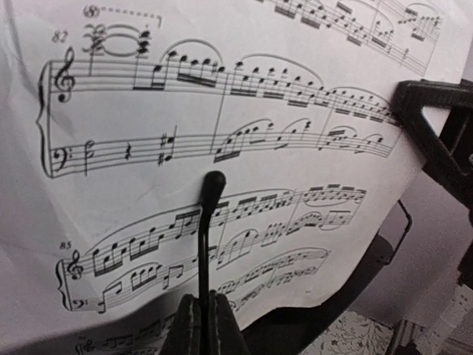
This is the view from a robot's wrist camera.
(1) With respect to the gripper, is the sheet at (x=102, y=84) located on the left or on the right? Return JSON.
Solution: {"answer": "left"}
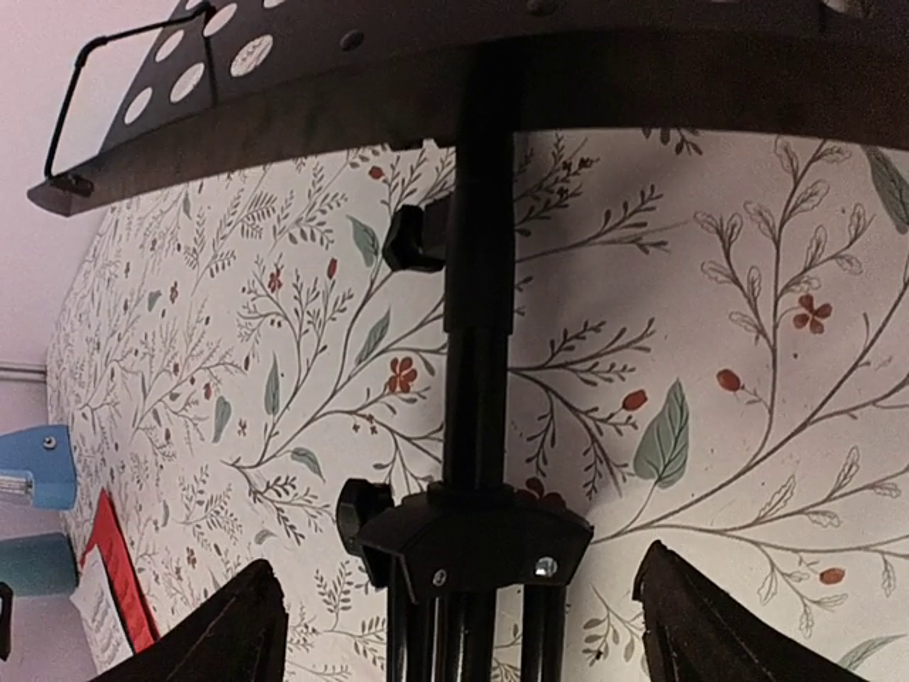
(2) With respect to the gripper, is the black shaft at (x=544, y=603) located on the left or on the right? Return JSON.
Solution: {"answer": "right"}
